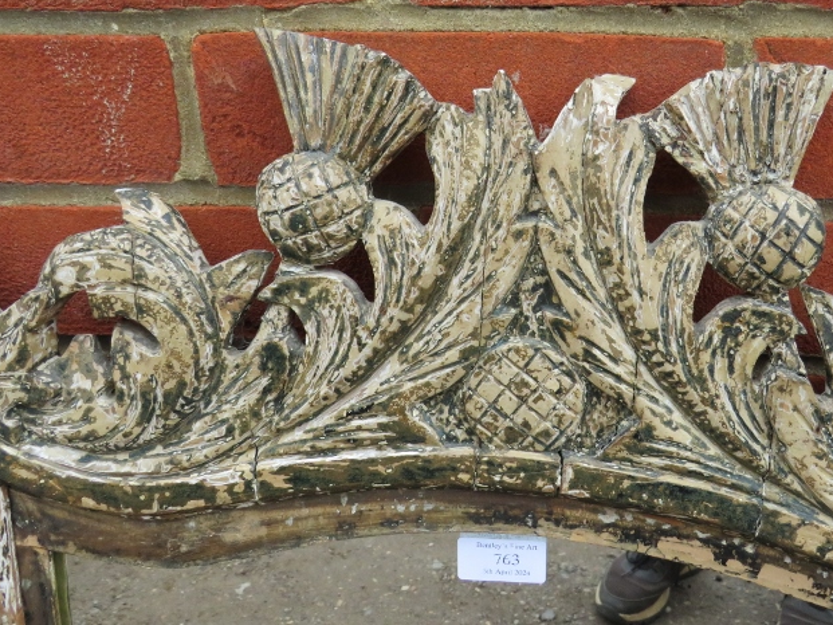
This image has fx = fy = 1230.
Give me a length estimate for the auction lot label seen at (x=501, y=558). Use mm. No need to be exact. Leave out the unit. 37
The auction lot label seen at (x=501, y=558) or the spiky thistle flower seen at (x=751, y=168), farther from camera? auction lot label
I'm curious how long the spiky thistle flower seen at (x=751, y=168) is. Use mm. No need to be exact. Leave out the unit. 82
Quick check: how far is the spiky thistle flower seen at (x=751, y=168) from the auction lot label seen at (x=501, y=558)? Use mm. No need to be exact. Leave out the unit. 200
